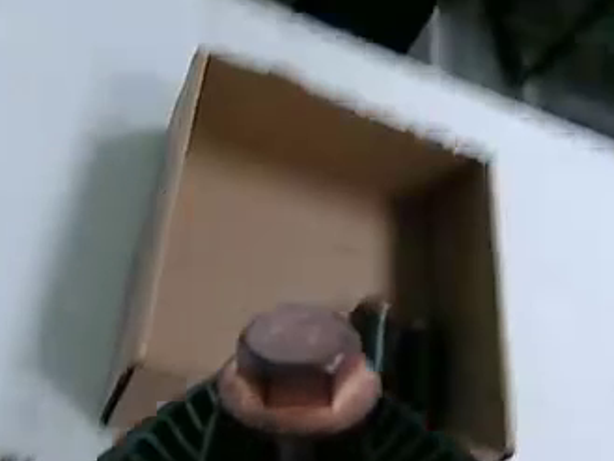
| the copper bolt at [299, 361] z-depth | 0.113 metres |
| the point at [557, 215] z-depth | 0.487 metres |
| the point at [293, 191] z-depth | 0.416 metres |
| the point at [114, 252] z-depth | 0.359 metres |
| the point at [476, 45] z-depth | 1.716 metres |
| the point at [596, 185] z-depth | 0.515 metres |
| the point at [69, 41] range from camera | 0.409 metres |
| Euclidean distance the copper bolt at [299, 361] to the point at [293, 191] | 0.305 metres |
